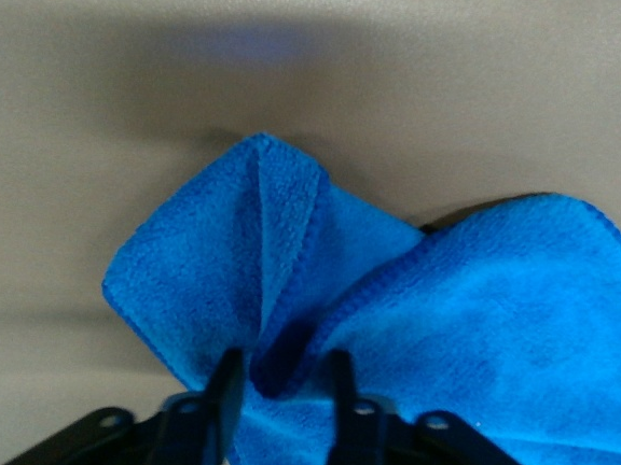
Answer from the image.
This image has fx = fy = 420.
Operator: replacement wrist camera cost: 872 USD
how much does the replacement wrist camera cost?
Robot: The replacement wrist camera costs 872 USD.
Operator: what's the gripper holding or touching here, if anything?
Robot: a blue cloth
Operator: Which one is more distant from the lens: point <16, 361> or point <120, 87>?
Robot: Point <16, 361>
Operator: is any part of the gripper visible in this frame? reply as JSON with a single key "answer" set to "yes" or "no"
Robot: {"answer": "yes"}
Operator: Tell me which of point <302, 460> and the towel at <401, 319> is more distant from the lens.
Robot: Point <302, 460>
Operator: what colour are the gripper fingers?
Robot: black
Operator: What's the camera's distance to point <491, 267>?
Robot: 5.5 inches
